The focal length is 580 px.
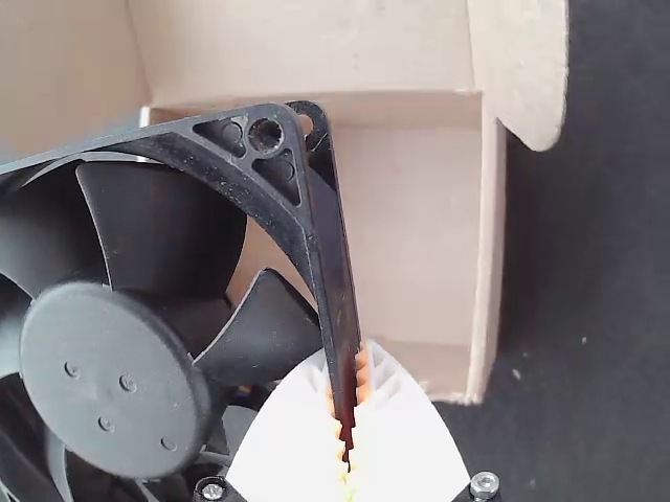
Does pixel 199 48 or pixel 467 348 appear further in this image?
pixel 467 348

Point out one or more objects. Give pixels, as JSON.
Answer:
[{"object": "fan", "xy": [179, 314]}]

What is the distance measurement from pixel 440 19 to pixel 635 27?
16.0 centimetres

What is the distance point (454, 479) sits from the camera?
0.102m

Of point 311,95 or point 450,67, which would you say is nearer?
point 450,67

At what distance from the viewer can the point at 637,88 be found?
0.276 metres

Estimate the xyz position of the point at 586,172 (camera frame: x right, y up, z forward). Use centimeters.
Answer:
(13.5, 5.1, 29.0)

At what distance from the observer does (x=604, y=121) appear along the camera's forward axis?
0.285 m

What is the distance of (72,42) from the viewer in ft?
0.707

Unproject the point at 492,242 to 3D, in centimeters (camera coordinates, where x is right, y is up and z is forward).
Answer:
(6.1, 0.9, 22.9)

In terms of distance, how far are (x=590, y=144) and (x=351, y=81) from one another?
147 millimetres

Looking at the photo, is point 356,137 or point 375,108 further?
point 356,137

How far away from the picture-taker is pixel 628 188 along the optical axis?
0.282 m

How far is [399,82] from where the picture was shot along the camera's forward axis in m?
0.226

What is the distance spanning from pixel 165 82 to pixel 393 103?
0.362 ft

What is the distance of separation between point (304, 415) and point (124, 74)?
8.07 inches

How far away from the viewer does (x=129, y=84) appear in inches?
9.97

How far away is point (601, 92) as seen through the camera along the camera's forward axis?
28.4 cm
